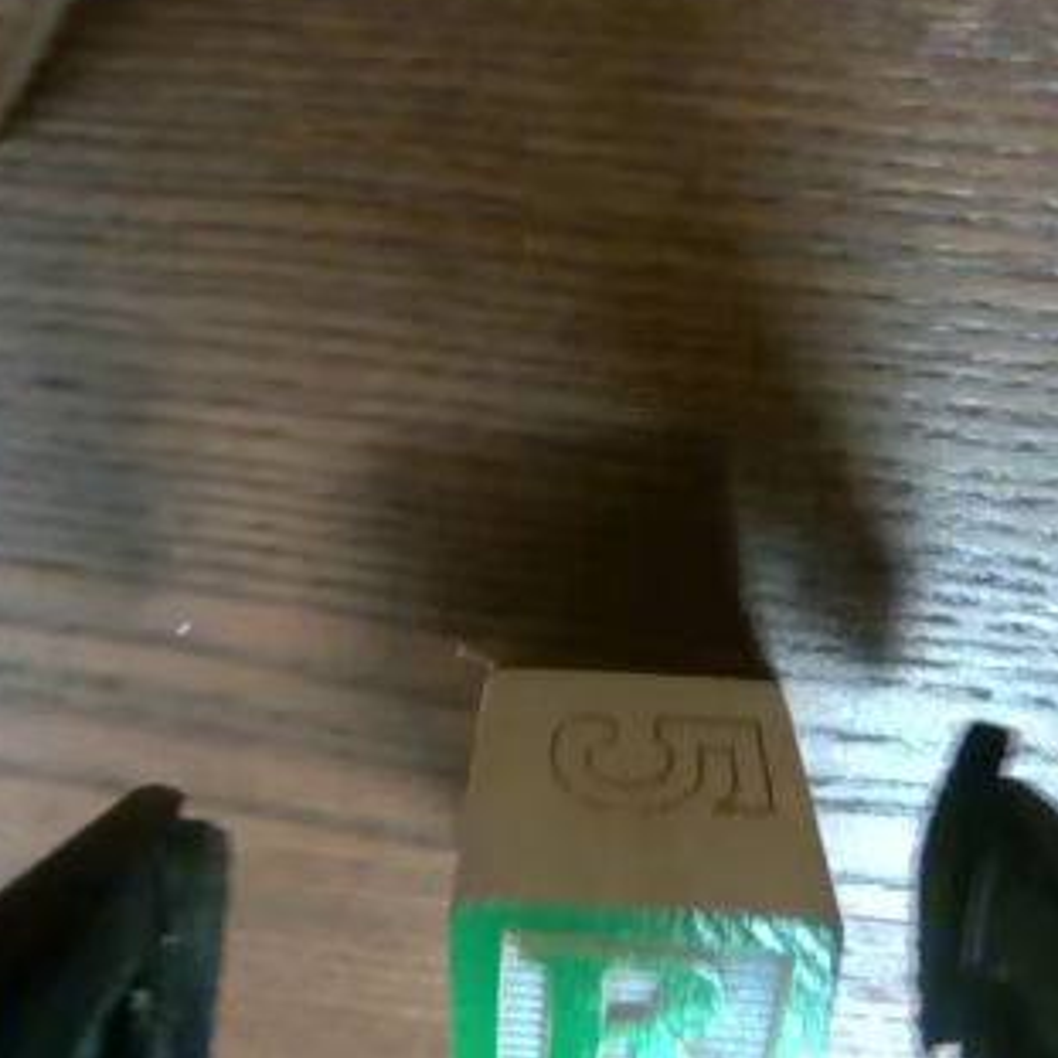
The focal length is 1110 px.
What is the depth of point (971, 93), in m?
0.088
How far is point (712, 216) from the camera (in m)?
0.094
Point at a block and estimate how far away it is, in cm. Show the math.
Pixel: (644, 906)
Endpoints: (460, 867), (824, 867)
Apparent span = 824 - 460 = 364 px
Real span: about 3.0 cm
Distance from the camera = focal length * real span / apparent span = 1110 * 3.0 / 364 = 9.1 cm
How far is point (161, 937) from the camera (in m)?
0.082
